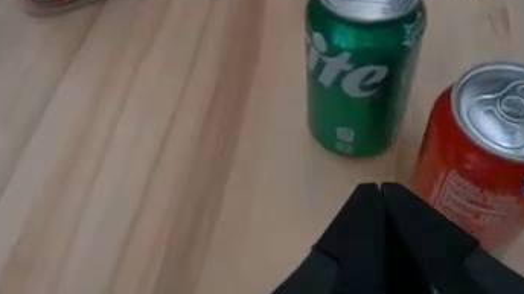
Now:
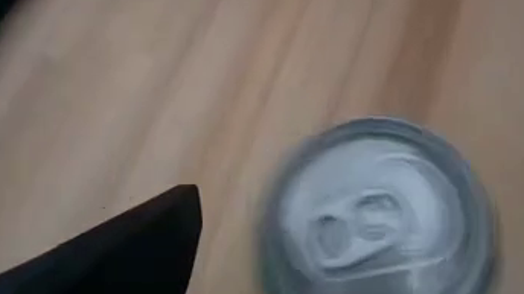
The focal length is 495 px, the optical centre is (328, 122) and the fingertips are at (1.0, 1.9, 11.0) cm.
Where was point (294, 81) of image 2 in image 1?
[128, 134]
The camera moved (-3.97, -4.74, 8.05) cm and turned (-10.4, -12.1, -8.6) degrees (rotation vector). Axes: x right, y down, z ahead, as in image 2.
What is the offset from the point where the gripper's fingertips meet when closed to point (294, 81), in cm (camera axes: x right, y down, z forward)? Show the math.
Match in image 1: (128, 134)
Lens distortion: small
Corrected for the turn = (128, 134) rotated by (10.4, 12.1, 8.6) degrees = (246, 24)
Shift in y = 24 - 81 = -57 px
Pixels from centre = 24 - 122 = -98 px
Depth = (focal length * move down - pixels from centre * move ahead) / shift = (495 * (-4.74) - (-98) * 8.05) / (-57) = (-2346.3 - (-788.9)) / (-57) = -1557.4 / (-57) = 27.3 cm
Right of the camera = (x - centre x) * depth / focal length = (294 - 328) * 27.3 / 495 = -1.9 cm
Down from the camera = (y - centre y) * depth / focal length = (81 - 122) * 27.3 / 495 = -2.3 cm
From the fingertips = (right, down, depth) - fingertips = (-1.9, -2.3, 27.3) - (1.0, 1.9, 11.0) = (-2.9, -4.2, 16.3) cm
Would closing now pinch that exact spot? no
